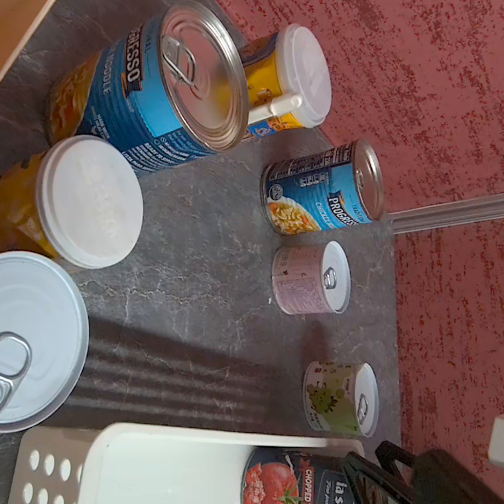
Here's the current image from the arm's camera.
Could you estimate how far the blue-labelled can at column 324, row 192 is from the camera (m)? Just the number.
0.472
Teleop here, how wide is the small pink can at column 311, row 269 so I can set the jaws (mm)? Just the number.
92
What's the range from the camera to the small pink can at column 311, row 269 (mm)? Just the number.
484
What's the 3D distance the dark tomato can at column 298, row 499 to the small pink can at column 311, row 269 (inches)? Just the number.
8.1
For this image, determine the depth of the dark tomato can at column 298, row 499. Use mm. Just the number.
376
